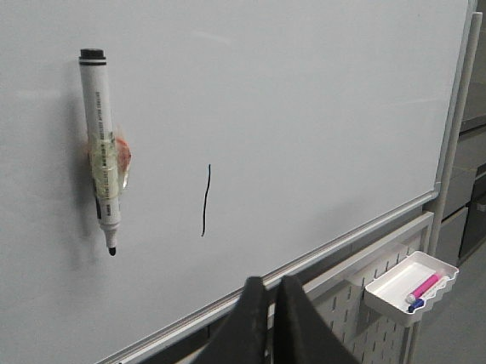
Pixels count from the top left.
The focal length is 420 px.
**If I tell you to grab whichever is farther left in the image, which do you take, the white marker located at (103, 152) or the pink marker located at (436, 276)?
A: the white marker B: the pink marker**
A

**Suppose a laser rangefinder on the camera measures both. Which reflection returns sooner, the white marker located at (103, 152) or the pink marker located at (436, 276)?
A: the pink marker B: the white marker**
B

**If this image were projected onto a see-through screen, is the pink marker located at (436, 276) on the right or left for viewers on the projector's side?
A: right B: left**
A

